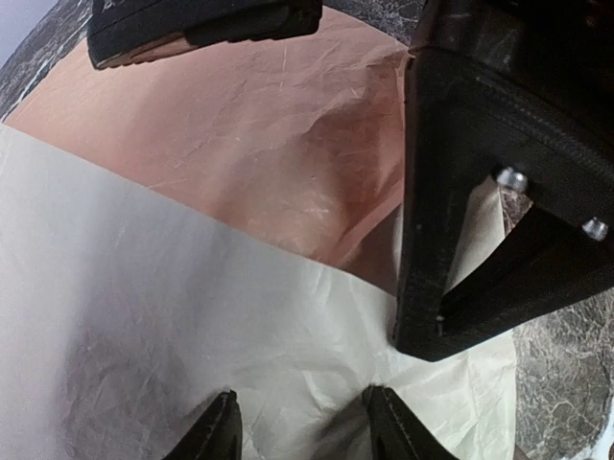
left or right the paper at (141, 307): left
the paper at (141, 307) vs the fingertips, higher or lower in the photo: higher
